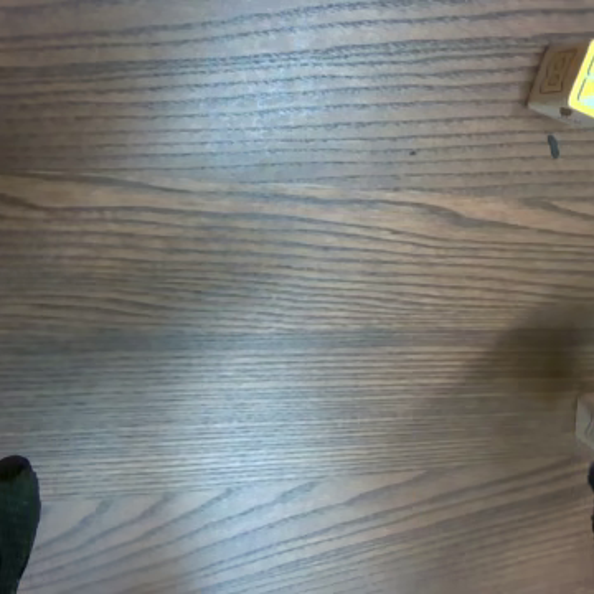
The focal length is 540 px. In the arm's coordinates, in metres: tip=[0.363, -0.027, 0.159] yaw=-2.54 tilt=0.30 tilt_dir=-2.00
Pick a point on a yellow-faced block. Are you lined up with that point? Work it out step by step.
Yellow-faced block: pixel (588, 71)
Where the gripper would land: (216, 265)
Gap right in the picture ≈ 0.162 m
Gap up in the picture ≈ 0.086 m
Picture right, in the arm's axes = (cos(yaw), sin(yaw)) = (cos(-2.54), sin(-2.54)) = (-0.824, -0.566)
Picture up, in the arm's axes = (-sin(yaw), cos(yaw)) = (0.566, -0.824)
Move = gap right × picture right + gap up × picture up = 0.162 × (-0.824, -0.566) + 0.086 × (0.566, -0.824) = (-0.085, -0.163) m
Goal = tip + move = (0.363, -0.027) + (-0.085, -0.163) = (0.278, -0.190) m
Length of the move = √((-0.085)² + (-0.163)²) = 0.184 m
Lined up (within 0.02 m)? 0.184 ≥ 0.02, so no
